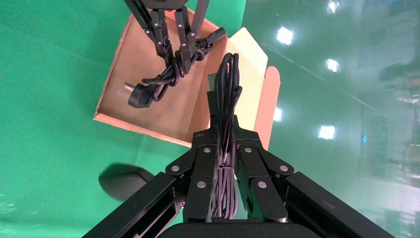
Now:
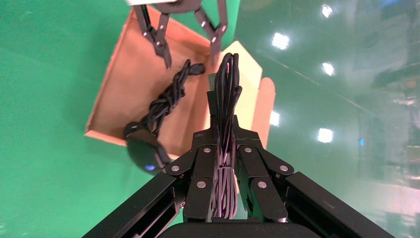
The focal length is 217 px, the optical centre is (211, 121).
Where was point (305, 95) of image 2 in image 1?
[310, 89]
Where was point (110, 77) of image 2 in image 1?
[118, 60]
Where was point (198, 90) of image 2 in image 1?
[204, 78]
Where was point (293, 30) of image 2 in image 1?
[300, 24]
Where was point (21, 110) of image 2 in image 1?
[30, 90]
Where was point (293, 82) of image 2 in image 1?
[298, 75]
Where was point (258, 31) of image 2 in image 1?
[265, 23]
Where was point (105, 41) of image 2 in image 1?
[114, 25]
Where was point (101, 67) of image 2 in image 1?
[109, 50]
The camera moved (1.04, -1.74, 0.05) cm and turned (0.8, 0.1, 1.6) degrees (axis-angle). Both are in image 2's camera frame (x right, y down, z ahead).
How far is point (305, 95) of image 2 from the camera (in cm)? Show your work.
In image 1: (310, 89)
Lens distortion: small
Without the rotation = (310, 89) rotated by (-0.8, -0.1, -1.6) degrees = (308, 89)
Shift in y = 89 - 95 = -6 px, too small to triangulate
Estimated depth ≈ 69.7 cm
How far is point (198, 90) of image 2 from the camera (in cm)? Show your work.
In image 1: (204, 78)
Lens distortion: small
Without the rotation = (204, 78) rotated by (-0.8, -0.1, -1.6) degrees = (202, 81)
Shift in y = 81 - 90 = -9 px, too small to triangulate
Estimated depth ≈ 44.6 cm
